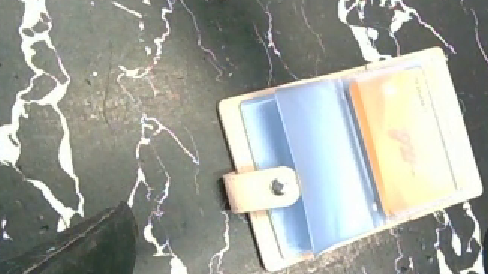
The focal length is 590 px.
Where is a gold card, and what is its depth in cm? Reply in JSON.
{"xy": [406, 150], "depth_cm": 37.5}
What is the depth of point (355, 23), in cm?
38.2
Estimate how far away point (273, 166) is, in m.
0.346
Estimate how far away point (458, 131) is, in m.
0.393
